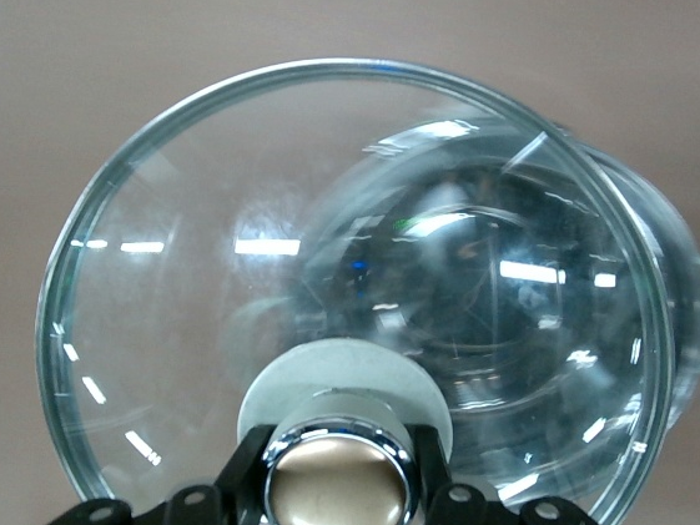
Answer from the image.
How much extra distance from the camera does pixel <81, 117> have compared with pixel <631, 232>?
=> 238 mm
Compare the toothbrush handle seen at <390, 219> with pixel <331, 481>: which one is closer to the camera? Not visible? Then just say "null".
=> null
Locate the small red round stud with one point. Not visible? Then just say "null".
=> null
